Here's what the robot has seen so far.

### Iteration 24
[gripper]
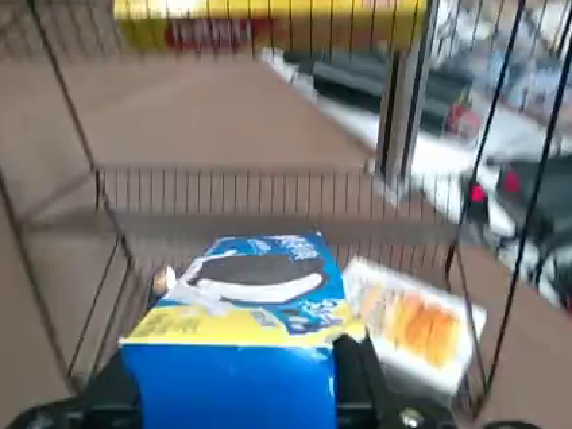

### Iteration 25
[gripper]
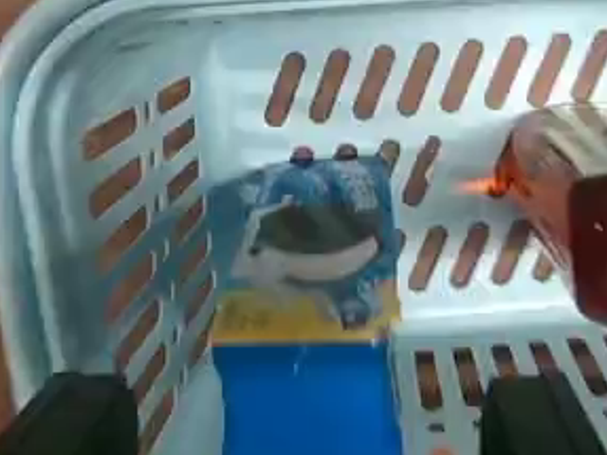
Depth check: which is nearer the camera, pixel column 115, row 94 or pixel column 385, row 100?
pixel column 115, row 94

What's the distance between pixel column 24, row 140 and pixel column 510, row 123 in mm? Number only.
249

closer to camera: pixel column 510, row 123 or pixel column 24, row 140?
pixel column 24, row 140

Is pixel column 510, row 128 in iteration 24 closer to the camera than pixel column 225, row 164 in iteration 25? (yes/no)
No

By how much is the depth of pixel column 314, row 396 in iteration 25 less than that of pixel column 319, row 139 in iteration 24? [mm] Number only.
579

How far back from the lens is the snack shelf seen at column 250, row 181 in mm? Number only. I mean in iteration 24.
777

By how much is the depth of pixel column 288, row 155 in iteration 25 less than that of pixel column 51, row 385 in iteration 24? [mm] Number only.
159

